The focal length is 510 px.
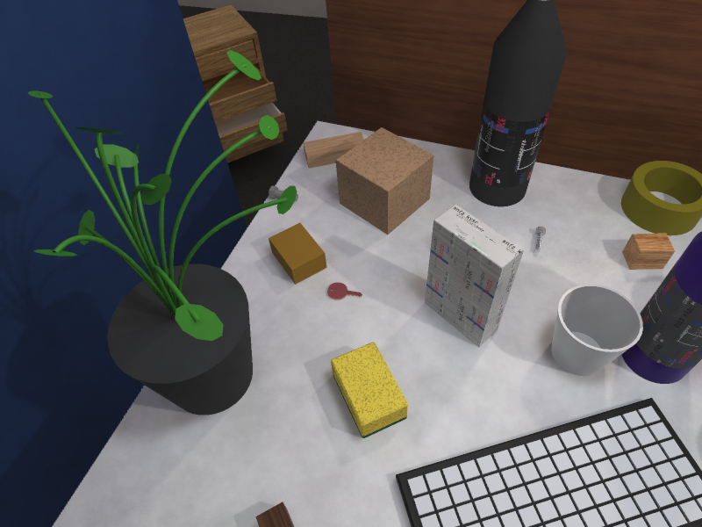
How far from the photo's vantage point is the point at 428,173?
753 mm

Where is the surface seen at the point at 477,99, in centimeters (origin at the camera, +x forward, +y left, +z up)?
(91.7, -22.6, 29.2)

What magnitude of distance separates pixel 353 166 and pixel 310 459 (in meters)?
0.391

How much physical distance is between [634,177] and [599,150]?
0.184m

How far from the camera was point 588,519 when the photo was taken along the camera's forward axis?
0.499 m

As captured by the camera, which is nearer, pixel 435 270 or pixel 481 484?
pixel 481 484

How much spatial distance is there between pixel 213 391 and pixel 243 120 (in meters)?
1.761

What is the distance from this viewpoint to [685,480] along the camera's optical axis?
0.516m

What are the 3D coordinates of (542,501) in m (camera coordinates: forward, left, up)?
(0.513, -0.191, -0.238)

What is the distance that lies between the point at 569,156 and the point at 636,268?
31.4 cm

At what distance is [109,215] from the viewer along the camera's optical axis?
84.1 centimetres

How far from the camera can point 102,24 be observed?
73.5 cm

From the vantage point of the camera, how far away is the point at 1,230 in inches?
26.18

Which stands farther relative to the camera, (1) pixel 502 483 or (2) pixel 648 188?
(2) pixel 648 188

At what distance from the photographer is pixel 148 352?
509mm

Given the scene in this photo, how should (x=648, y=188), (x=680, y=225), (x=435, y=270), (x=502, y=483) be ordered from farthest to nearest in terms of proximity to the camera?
(x=648, y=188), (x=680, y=225), (x=435, y=270), (x=502, y=483)

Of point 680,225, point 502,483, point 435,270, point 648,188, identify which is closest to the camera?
point 502,483

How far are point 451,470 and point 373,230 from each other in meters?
0.360

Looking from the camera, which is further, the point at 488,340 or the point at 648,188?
the point at 648,188

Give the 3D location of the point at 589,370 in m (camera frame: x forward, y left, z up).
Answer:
(0.589, -0.273, -0.122)

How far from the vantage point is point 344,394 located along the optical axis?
0.586 m

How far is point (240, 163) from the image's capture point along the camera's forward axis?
2.291 metres

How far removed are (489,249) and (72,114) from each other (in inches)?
23.70
